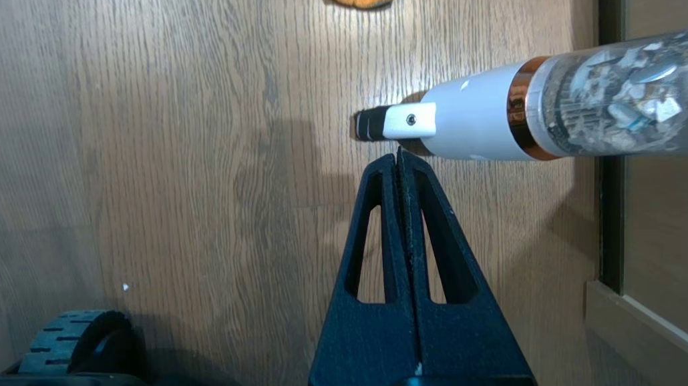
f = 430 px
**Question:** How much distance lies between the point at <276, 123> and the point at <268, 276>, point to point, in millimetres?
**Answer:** The distance of the point at <276, 123> from the point at <268, 276> is about 189 millimeters.

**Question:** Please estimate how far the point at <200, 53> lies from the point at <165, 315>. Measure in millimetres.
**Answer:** In the real scene, the point at <200, 53> and the point at <165, 315> are separated by 328 millimeters, point to point.

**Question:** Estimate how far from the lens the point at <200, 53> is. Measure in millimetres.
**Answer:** From where the picture was taken, the point at <200, 53> is about 503 millimeters away.

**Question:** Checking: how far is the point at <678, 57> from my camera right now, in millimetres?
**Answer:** The point at <678, 57> has a depth from the camera of 197 millimeters.

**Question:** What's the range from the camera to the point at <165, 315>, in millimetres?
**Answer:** The range from the camera to the point at <165, 315> is 551 millimeters.

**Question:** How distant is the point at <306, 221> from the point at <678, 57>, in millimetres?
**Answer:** The real-world distance between the point at <678, 57> and the point at <306, 221> is approximately 403 millimeters.

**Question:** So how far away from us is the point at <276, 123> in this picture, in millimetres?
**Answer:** Seen from the camera, the point at <276, 123> lies at a depth of 511 millimeters.

